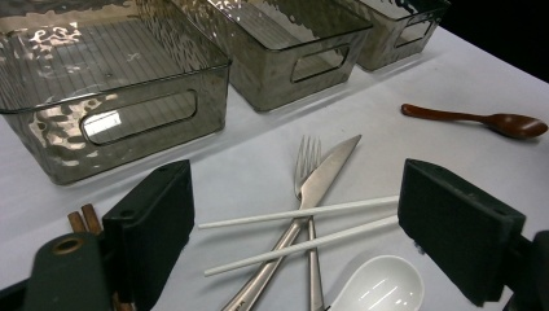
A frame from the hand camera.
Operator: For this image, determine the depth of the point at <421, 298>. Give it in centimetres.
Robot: 18.7
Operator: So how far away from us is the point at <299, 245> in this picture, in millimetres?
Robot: 210
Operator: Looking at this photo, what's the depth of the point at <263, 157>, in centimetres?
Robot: 27.0
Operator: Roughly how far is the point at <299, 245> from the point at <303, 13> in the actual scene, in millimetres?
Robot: 327
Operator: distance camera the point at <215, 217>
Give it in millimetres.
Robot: 223
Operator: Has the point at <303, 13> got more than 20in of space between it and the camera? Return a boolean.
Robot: false
